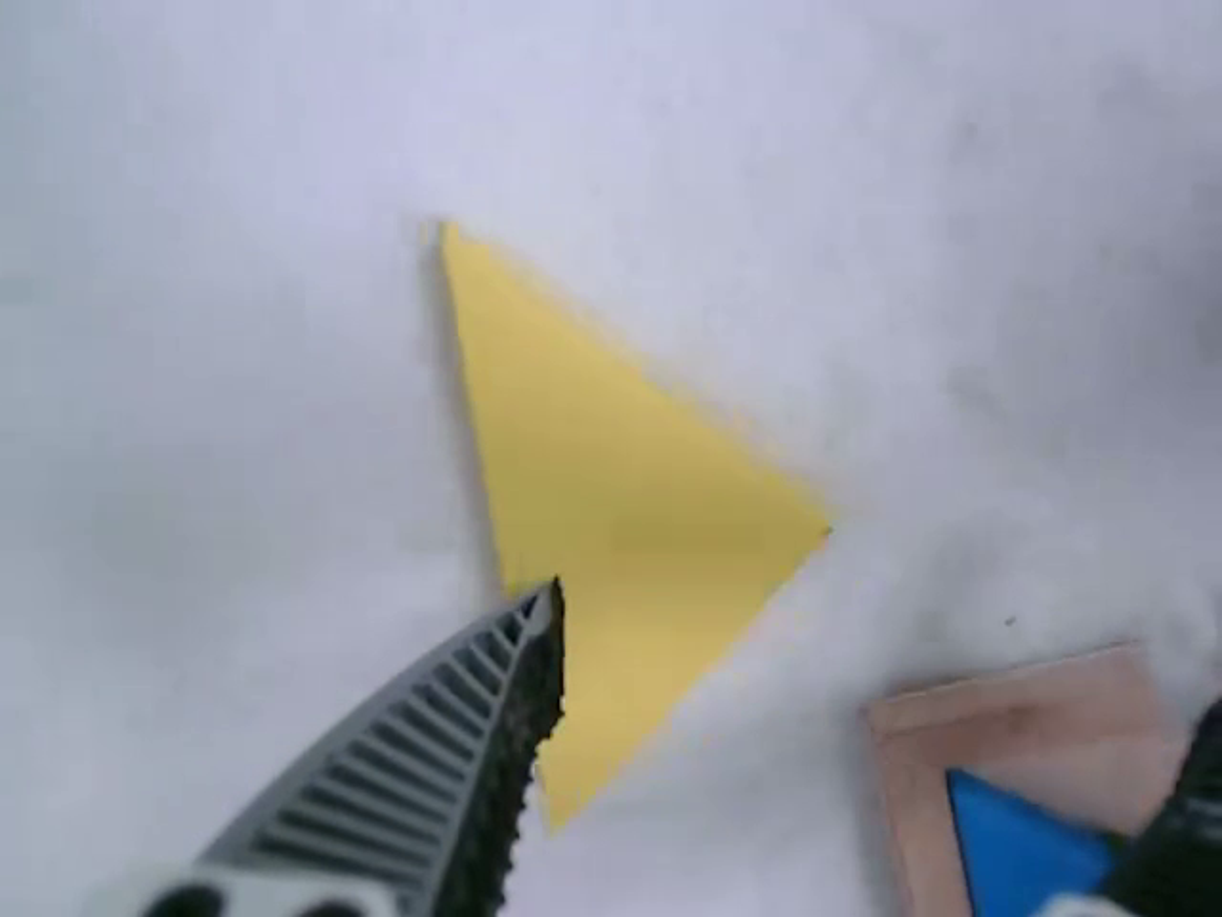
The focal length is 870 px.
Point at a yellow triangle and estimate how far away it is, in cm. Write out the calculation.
Pixel: (669, 533)
Edge pixels: (493, 527), (773, 470)
Apparent span = sqrt((773 - 493)^2 + (527 - 470)^2) = 286 px
Real span: about 4.4 cm
Depth = focal length * real span / apparent span = 870 * 4.4 / 286 = 13.4 cm
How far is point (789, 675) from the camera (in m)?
0.145
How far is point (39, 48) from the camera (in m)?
0.108
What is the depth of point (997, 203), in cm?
11.3
